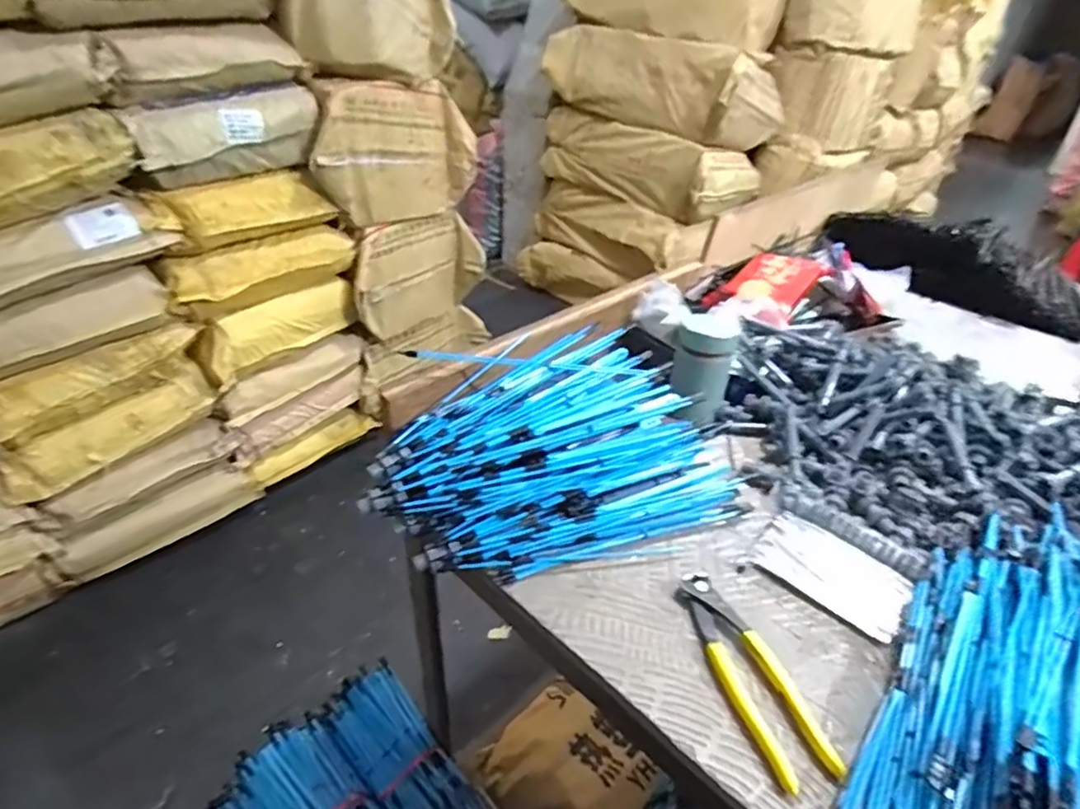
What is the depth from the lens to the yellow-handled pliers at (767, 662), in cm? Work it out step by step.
Edge pixels: (706, 575), (837, 782)
True span across the view ≈ 18.5 cm
Span in the image = √((837 - 706)² + (782 - 575)²) = 245 px
Focal length ≈ 610 px
Distance from the camera = focal length · true span / span in the image = 610 · 18.5 / 245 = 46.1 cm
